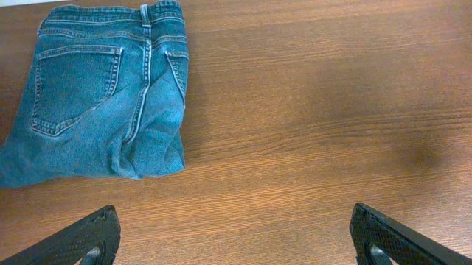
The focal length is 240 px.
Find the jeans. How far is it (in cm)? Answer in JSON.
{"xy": [99, 118], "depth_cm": 31.1}
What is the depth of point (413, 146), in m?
0.37
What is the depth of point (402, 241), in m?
0.07
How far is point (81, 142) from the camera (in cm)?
29.4
